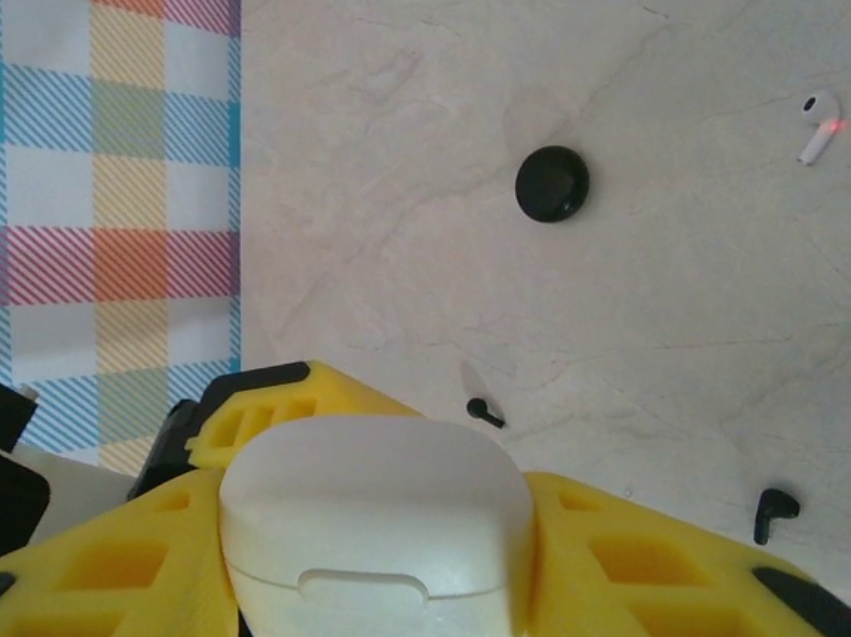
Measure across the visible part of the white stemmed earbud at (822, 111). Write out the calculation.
Physical span ≈ 3.0 cm
Edges: (820, 153), (824, 89)
Span in pixels = √((824 − 820)² + (153 − 89)²) = 64 px
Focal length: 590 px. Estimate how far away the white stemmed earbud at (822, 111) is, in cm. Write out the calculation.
Distance from the camera = focal length × physical span / span in pixels = 590 × 3.0 / 64 = 27.7 cm
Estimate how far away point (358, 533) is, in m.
0.070
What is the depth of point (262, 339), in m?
0.703
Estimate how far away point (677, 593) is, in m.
0.058
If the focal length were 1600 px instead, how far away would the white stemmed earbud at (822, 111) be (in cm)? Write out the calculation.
Distance from the camera = focal length × physical span / span in pixels = 1600 × 3.0 / 64 = 75.0 cm
